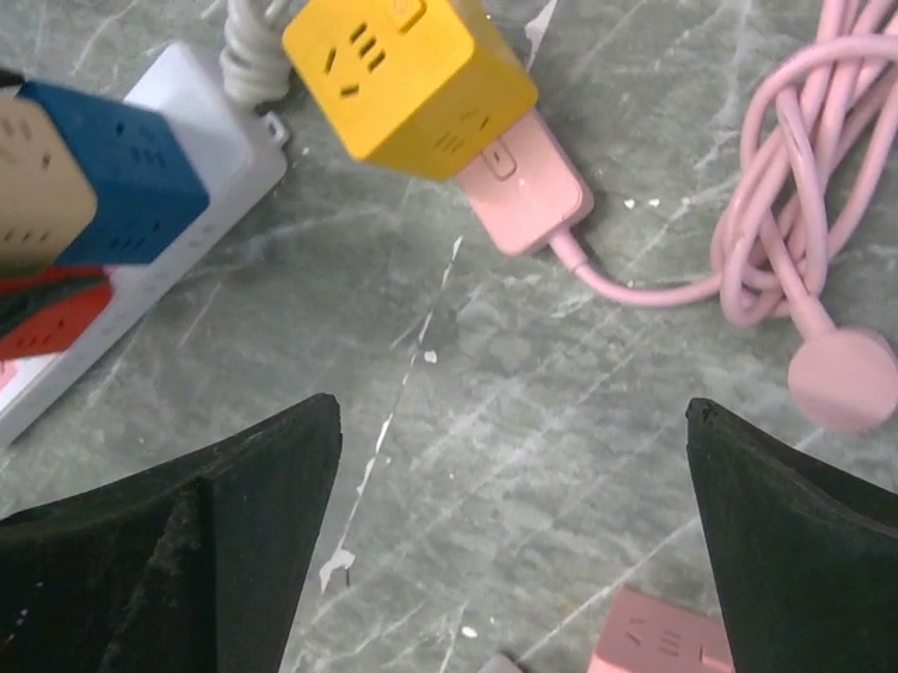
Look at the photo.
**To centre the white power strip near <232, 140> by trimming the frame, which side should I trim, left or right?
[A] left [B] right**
[B]

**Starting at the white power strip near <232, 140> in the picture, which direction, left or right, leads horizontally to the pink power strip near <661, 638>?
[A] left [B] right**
[B]

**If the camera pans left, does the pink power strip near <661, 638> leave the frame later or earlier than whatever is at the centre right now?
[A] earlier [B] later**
[A]

